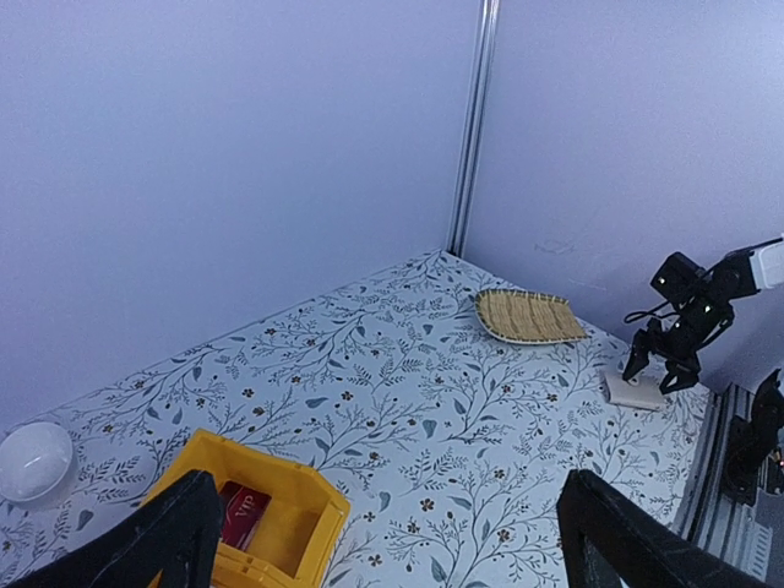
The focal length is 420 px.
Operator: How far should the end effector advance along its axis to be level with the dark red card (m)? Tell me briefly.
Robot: 0.19 m.
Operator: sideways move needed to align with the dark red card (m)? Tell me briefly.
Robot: Roughly 0.15 m to the left.
